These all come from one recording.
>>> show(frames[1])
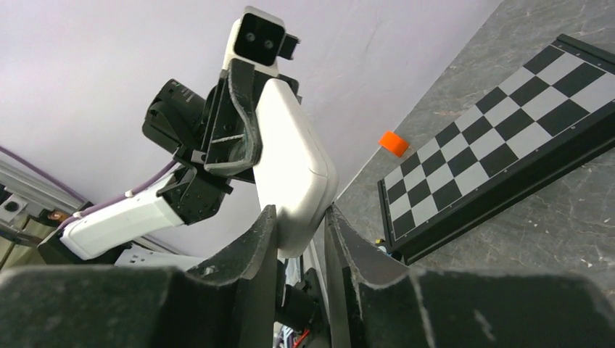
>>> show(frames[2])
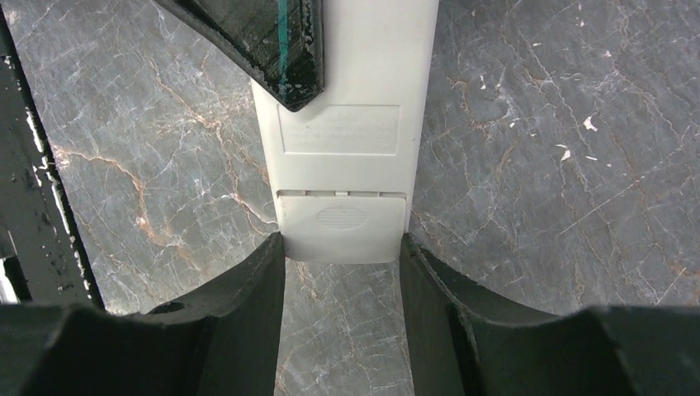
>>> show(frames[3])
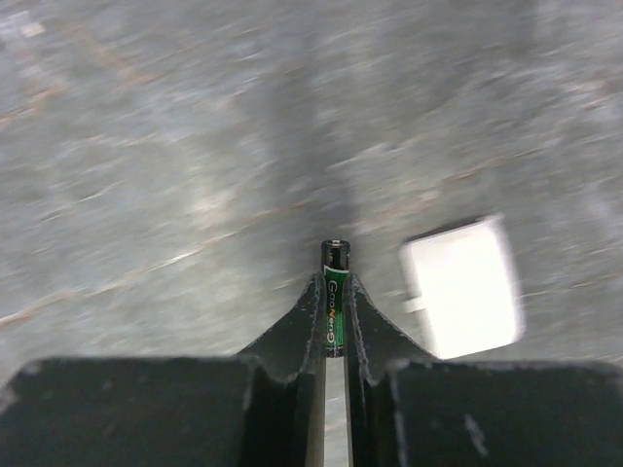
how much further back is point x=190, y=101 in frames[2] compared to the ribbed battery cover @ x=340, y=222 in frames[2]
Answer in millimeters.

90 mm

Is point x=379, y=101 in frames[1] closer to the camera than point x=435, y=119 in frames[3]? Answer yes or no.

no

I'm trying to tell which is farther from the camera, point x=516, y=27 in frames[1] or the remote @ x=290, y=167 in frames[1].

point x=516, y=27 in frames[1]

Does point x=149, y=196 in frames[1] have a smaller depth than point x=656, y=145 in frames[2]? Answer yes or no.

no

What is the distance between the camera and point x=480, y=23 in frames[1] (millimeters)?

696 mm

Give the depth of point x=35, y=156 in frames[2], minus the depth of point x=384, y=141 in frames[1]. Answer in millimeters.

-378 mm

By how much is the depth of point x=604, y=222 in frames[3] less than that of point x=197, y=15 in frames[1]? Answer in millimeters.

478 mm

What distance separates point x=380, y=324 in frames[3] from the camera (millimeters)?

97 mm

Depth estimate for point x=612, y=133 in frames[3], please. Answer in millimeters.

140 mm

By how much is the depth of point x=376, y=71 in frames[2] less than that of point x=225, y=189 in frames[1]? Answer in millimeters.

269 mm

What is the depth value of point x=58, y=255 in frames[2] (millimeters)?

240 mm

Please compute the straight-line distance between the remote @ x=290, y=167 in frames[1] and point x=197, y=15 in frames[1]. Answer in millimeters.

611 mm

